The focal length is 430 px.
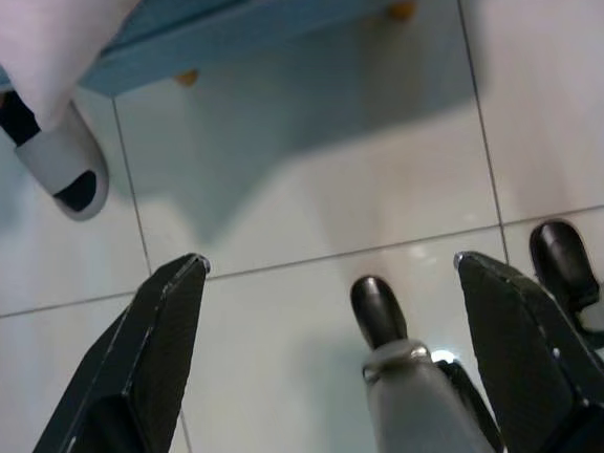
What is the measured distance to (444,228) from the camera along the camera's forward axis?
2.192 feet

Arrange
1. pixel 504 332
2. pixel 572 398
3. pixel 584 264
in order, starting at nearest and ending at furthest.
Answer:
pixel 572 398 → pixel 504 332 → pixel 584 264

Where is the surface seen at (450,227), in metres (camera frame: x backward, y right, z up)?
(-0.667, 0.232, -0.001)

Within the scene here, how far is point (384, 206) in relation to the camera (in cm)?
68.5

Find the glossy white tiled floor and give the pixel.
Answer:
[313,184]

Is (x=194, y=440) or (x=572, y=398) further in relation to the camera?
(x=194, y=440)

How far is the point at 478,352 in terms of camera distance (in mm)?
102

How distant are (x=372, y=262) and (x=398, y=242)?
2.07 inches

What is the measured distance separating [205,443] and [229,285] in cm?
28.5

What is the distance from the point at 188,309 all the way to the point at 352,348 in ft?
2.12

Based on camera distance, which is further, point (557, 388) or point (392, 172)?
point (392, 172)

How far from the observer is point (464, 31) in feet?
2.15

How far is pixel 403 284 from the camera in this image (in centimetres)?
68.2

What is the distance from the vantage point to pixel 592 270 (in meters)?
0.63

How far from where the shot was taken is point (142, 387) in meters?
0.07

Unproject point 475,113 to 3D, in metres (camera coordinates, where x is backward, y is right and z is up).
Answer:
(-0.655, 0.267, 0.174)

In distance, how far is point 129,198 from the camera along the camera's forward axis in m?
0.80

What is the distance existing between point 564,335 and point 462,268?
39mm
